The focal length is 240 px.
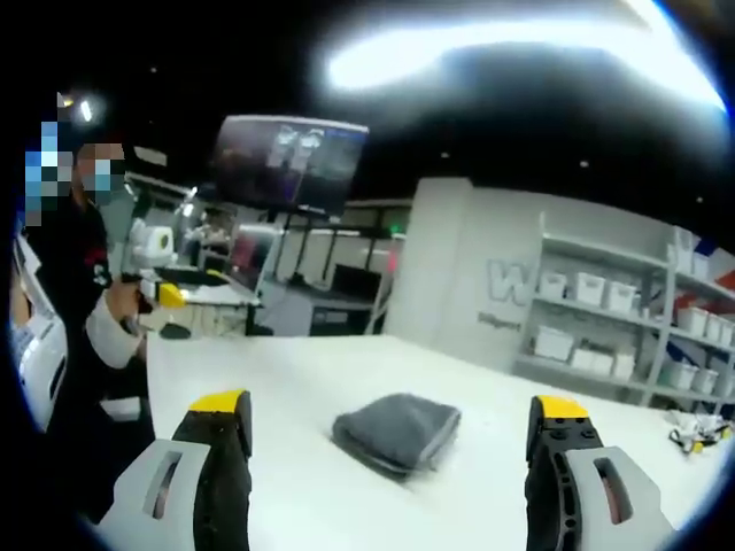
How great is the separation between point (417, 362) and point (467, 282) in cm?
204.1

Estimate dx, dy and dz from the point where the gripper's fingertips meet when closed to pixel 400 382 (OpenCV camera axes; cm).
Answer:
(3.7, 23.5, 56.0)

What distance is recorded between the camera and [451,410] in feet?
1.318

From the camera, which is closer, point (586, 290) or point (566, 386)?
point (586, 290)

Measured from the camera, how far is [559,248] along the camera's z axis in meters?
1.961

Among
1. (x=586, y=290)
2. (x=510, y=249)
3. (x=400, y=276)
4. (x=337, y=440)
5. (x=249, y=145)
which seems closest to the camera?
(x=337, y=440)

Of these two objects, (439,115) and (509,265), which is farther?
(509,265)

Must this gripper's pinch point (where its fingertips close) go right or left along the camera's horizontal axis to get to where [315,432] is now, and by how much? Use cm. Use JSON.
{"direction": "left", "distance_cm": 12.9}

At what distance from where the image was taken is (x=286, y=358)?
650 millimetres

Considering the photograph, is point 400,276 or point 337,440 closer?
point 337,440

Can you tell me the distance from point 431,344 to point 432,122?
2580mm

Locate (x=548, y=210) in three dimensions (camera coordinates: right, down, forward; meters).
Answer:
(1.951, -0.891, 2.318)

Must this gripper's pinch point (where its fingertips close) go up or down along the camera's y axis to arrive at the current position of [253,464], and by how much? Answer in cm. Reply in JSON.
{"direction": "down", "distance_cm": 18.2}

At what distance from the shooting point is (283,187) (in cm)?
69.1

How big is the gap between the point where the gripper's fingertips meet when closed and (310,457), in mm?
278

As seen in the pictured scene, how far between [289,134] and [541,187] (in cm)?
285.4

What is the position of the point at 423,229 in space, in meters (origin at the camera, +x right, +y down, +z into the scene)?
(0.490, -0.707, 2.966)

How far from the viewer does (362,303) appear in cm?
300.5

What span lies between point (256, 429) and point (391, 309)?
2.761 m

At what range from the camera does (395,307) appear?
3011 mm

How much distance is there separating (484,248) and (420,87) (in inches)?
76.68

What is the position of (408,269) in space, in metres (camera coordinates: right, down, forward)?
(0.300, -0.202, 2.992)

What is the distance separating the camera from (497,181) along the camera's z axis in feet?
8.796

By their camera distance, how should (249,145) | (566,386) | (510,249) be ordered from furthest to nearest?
1. (510,249)
2. (566,386)
3. (249,145)

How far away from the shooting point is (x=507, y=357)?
2415mm

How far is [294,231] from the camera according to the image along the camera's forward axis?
5418 mm

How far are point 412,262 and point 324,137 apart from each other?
7.746ft
